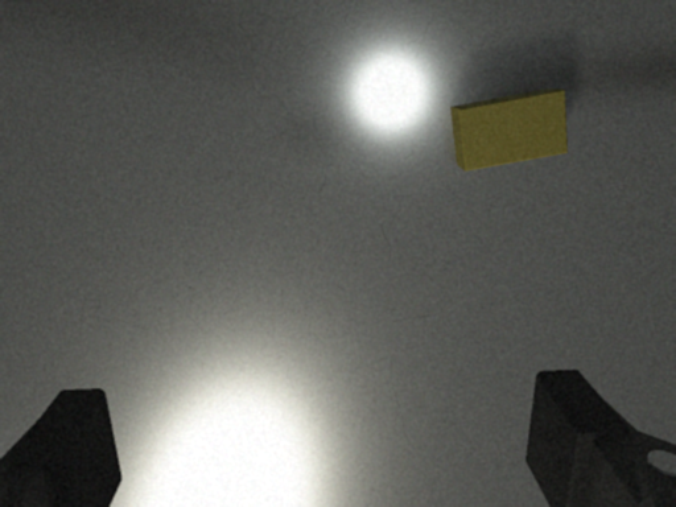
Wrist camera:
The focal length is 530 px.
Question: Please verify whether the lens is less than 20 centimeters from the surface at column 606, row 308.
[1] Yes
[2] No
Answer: [2]

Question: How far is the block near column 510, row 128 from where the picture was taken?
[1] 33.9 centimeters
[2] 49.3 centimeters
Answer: [1]

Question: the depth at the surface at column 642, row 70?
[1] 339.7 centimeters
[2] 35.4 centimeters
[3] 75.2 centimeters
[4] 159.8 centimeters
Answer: [2]

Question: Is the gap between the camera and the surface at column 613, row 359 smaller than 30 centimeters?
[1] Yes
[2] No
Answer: [2]

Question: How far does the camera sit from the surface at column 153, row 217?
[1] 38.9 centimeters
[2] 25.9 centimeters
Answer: [1]

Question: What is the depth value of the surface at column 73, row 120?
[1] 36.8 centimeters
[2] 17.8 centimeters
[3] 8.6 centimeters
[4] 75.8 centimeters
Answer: [1]

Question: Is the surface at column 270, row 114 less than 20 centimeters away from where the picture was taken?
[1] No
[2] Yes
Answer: [1]

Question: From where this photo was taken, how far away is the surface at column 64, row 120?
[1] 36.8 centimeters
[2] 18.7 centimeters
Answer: [1]

